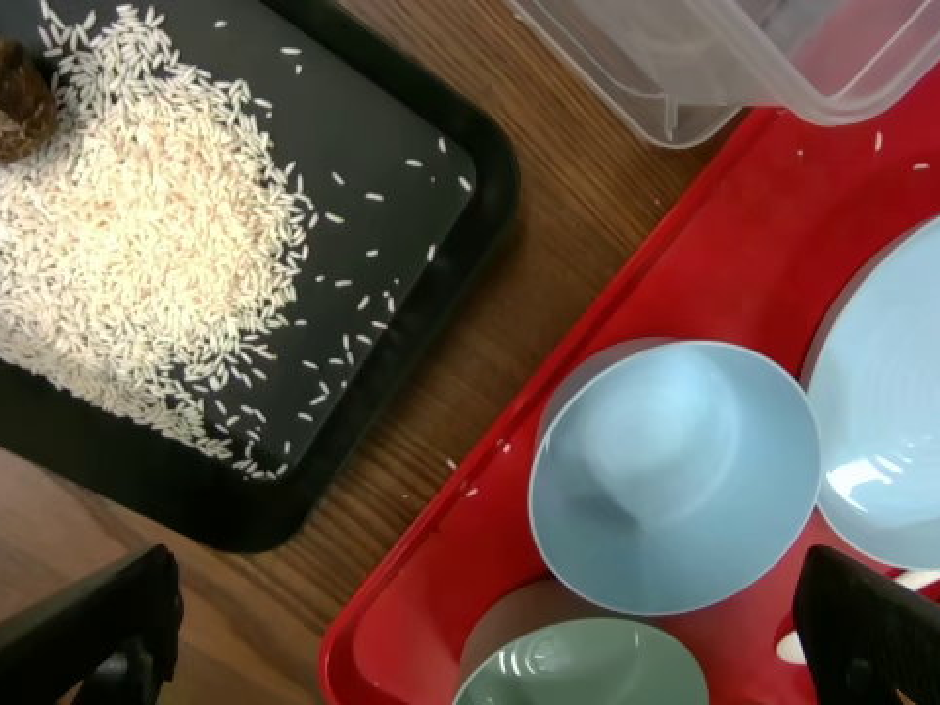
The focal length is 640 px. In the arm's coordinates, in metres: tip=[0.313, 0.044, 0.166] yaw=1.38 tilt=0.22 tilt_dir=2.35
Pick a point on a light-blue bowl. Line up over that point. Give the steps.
Light-blue bowl: pixel (676, 472)
Going straight down, the gripper lands at: (439, 329)
Error right in the image ≈ 0.110 m
Error up in the image ≈ -0.074 m
Image right, in the arm's axes = (cos(yaw), sin(yaw)) = (cos(1.38), sin(1.38)) = (0.190, 0.982)
Image up, in the arm's axes = (-sin(yaw), cos(yaw)) = (-0.982, 0.190)
Move = error right · image right + error up · image up = 0.110 · (0.190, 0.982) + (-0.074) · (-0.982, 0.190) = (0.094, 0.094) m
Goal = tip + move = (0.313, 0.044) + (0.094, 0.094) = (0.407, 0.138) m
Distance to move = √(0.094² + 0.094²) = 0.133 m
Lined up already (within 0.02 m)? 0.133 ≥ 0.02, so no
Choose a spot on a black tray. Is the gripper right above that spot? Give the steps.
Black tray: pixel (367, 110)
Going straight down, the gripper lands at: (439, 329)
Error right in the image ≈ -0.025 m
Error up in the image ≈ 0.082 m
Image right, in the arm's axes = (cos(yaw), sin(yaw)) = (cos(1.38), sin(1.38)) = (0.190, 0.982)
Image up, in the arm's axes = (-sin(yaw), cos(yaw)) = (-0.982, 0.190)
Move = error right · image right + error up · image up = -0.025 · (0.190, 0.982) + 0.082 · (-0.982, 0.190) = (-0.085, -0.009) m
Goal = tip + move = (0.313, 0.044) + (-0.085, -0.009) = (0.228, 0.035) m
Distance to move = √((-0.085)² + (-0.009)²) = 0.085 m
Lined up (within 0.02 m)? 0.085 ≥ 0.02, so no
